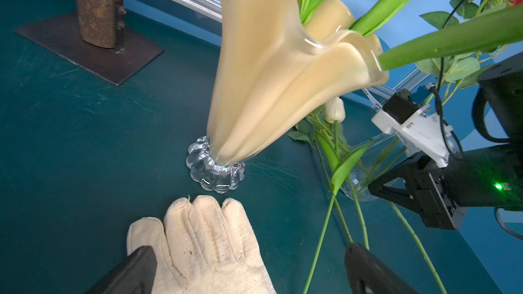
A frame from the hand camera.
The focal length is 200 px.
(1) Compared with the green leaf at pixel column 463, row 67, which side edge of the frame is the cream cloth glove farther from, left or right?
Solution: Right.
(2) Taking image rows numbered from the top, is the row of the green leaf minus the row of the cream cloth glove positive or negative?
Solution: Negative.
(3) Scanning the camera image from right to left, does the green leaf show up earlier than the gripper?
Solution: Yes.
